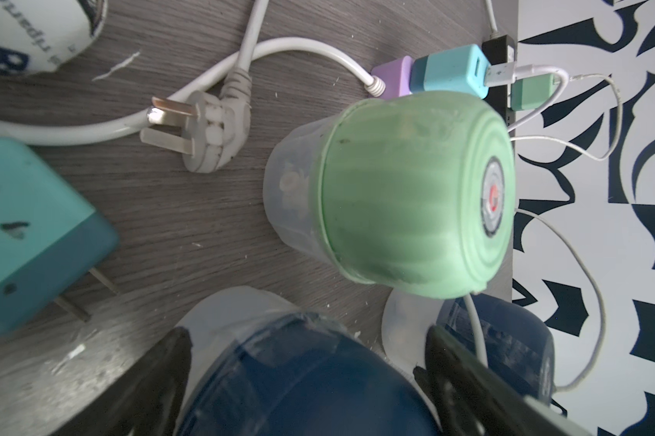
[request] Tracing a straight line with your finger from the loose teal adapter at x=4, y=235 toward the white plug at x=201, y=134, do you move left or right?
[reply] right
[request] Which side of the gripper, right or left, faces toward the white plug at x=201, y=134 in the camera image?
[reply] left
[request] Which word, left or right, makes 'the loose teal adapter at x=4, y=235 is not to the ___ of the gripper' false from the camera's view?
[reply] left
